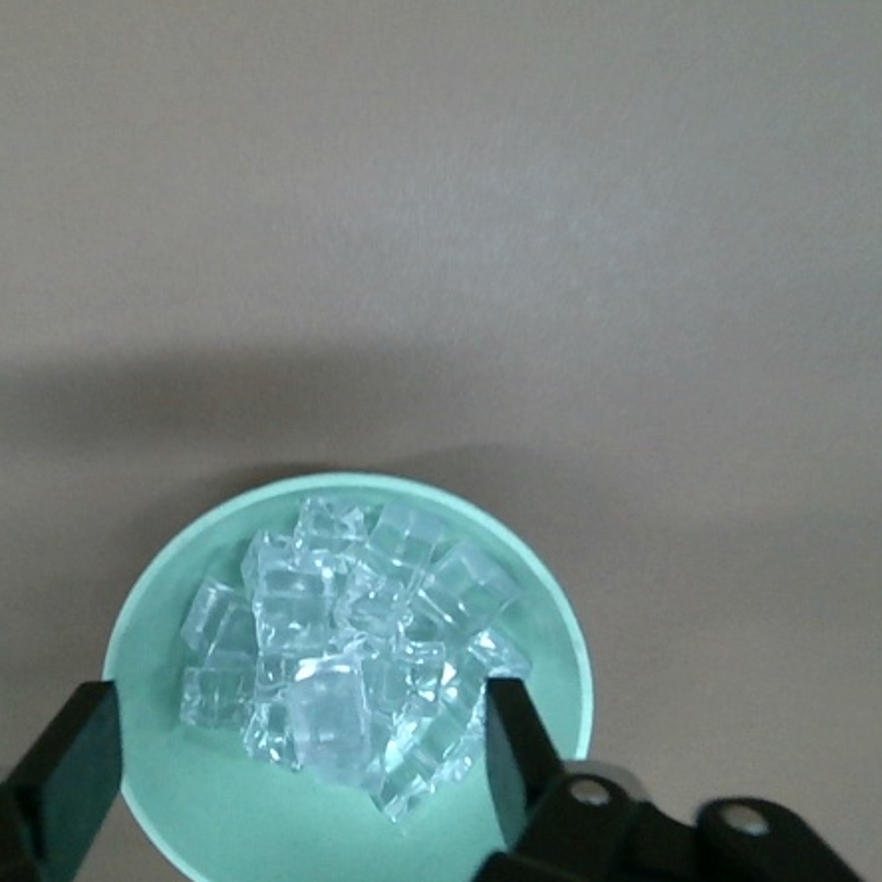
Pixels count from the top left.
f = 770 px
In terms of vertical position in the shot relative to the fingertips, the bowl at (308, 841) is further down.
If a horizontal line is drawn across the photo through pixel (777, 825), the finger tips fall above it.
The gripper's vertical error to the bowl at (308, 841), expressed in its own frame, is 80 mm down.
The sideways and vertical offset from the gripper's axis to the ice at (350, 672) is 11 mm to the right and 26 mm down.
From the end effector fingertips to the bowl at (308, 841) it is 106 mm.
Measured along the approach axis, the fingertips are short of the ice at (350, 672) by 74 mm.
